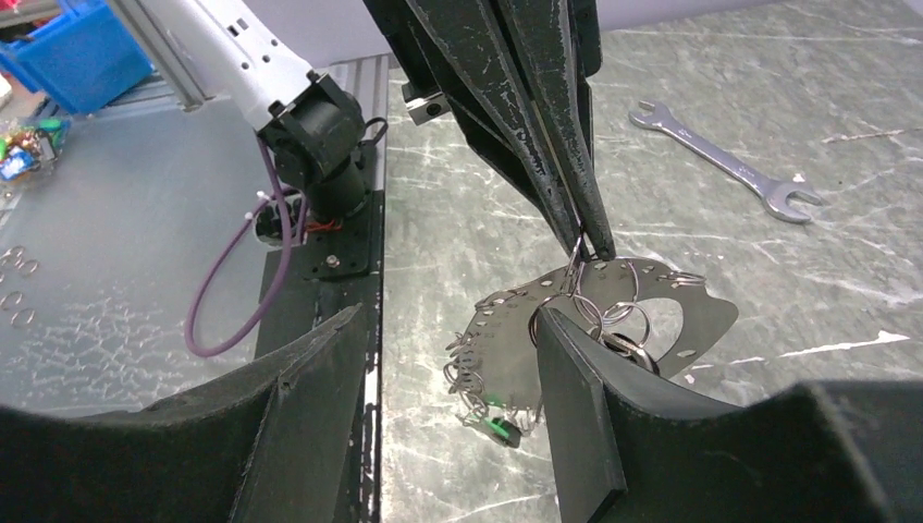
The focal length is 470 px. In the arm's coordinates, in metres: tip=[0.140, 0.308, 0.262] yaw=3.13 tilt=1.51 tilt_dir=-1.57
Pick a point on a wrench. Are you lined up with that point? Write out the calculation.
Wrench: pixel (774, 191)
Spot straight below the gripper: (508, 485)
Error right in the image ≈ 0.276 m
Error up in the image ≈ 0.260 m
Image right, in the arm's axes = (cos(yaw), sin(yaw)) = (cos(3.13), sin(3.13)) = (-1.000, 0.012)
Image up, in the arm's axes = (-sin(yaw), cos(yaw)) = (-0.012, -1.000)
Move = error right · image right + error up · image up = 0.276 · (-1.000, 0.012) + 0.260 · (-0.012, -1.000) = (-0.279, -0.257) m
Goal = tip + move = (0.140, 0.308) + (-0.279, -0.257) = (-0.139, 0.051) m
Distance to move = √((-0.279)² + (-0.257)²) = 0.379 m
Lined up (within 0.02 m)? 0.379 ≥ 0.02, so no
